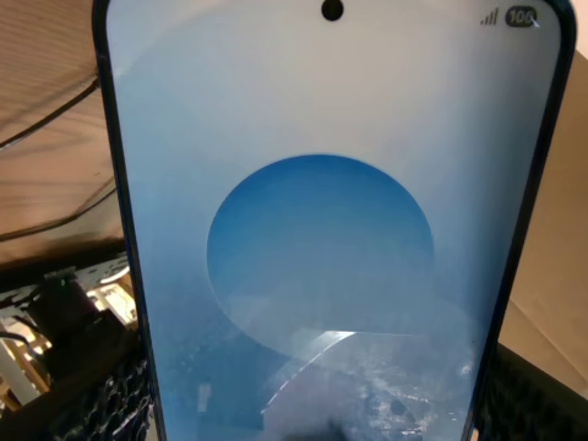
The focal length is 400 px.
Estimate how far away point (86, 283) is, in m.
0.57
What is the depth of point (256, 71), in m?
0.06
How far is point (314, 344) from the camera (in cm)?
8.4
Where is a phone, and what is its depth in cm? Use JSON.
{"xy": [331, 124], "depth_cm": 6.7}
